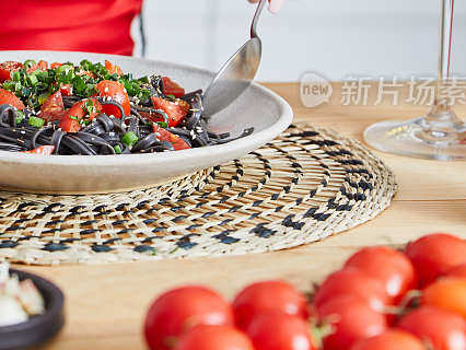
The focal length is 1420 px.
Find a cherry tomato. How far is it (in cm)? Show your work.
Position in the image: (182, 317)
Edges: (144, 338), (220, 295)
Size in the image = √((220 − 144)² + (338 − 295)²) = 87 px
Real size ≈ 3.7 cm
Depth = focal length × real size ÷ size in the image = 1420 × 3.7 ÷ 87 = 60.4 cm
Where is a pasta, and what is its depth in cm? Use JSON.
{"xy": [59, 109], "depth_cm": 90.3}
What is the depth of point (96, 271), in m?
0.729
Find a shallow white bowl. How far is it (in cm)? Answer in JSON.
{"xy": [61, 165], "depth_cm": 76.7}
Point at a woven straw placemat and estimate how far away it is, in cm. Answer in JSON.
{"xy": [81, 226], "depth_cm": 79.1}
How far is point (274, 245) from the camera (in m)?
0.763
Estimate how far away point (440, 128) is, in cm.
98.3
